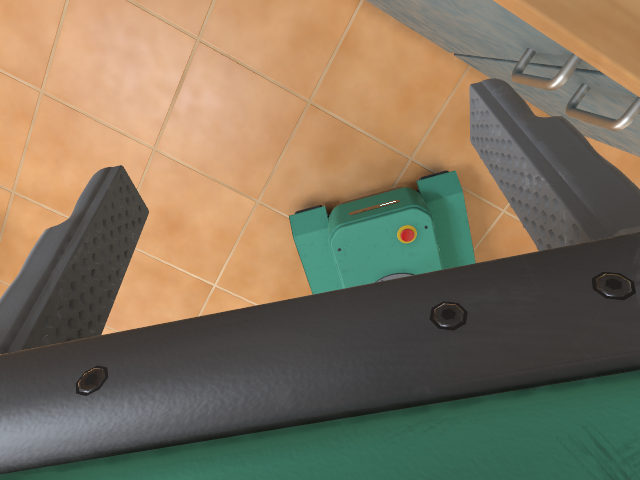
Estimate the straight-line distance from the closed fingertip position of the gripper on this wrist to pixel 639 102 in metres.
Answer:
0.486

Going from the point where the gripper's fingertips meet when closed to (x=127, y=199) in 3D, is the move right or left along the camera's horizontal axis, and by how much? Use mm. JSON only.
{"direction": "left", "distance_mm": 54}

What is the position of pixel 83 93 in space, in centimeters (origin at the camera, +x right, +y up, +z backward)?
(-63.1, 39.1, -122.8)

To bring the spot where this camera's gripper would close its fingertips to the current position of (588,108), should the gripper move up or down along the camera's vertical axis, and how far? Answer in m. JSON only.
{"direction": "up", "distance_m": 0.183}

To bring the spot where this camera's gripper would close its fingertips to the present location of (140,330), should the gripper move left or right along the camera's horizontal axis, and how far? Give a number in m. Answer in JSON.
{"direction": "left", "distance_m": 0.020}

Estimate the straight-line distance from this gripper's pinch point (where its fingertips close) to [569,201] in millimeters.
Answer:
85

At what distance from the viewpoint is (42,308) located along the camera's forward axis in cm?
10.2

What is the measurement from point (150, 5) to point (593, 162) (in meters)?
1.279

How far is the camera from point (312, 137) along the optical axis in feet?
4.149

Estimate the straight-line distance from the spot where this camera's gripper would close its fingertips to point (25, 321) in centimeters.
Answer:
8.8

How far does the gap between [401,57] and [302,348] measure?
123.5 cm

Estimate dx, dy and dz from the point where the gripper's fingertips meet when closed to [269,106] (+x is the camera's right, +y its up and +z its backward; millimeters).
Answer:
(-128, 329, -1084)

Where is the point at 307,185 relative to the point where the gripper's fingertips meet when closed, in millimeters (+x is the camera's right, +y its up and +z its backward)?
(-28, 128, -1170)

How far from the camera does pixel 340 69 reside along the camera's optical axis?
3.914 feet

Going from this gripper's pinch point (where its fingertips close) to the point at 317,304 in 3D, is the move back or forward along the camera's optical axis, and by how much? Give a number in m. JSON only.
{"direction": "back", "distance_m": 0.083}

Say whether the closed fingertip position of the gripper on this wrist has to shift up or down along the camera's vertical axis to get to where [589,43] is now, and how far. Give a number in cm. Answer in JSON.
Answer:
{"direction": "up", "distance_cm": 12.4}

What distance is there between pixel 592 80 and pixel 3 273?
1630 millimetres

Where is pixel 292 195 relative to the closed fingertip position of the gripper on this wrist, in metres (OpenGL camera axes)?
(-0.072, 0.100, -1.183)

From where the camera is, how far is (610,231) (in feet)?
0.267

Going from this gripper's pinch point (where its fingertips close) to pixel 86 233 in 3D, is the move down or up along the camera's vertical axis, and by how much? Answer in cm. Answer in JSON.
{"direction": "down", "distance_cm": 2.7}
